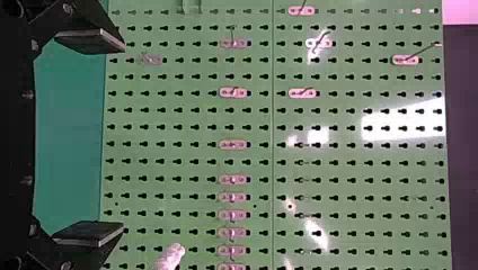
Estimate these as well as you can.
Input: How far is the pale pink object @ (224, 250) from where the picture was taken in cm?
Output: About 68.5 cm
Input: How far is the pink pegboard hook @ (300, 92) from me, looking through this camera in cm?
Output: About 70.6 cm
